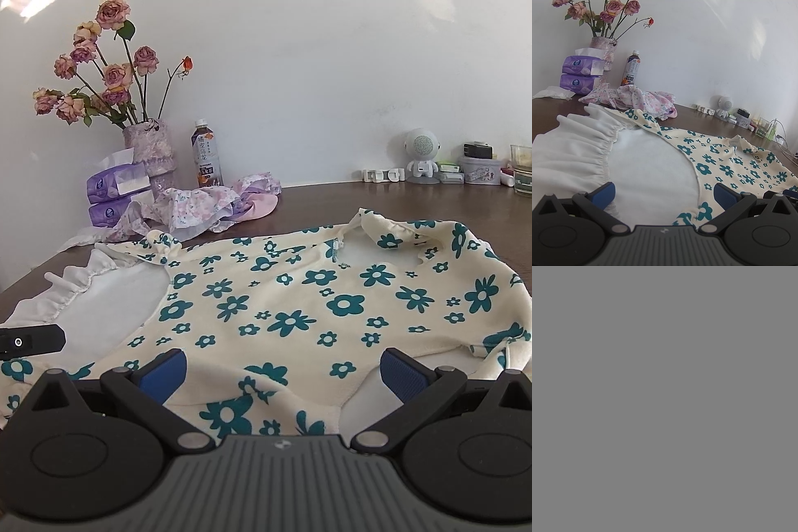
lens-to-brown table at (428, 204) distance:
466 millimetres
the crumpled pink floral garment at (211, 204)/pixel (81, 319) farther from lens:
the crumpled pink floral garment at (211, 204)
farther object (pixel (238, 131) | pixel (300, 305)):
pixel (238, 131)
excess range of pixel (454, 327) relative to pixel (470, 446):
132 millimetres
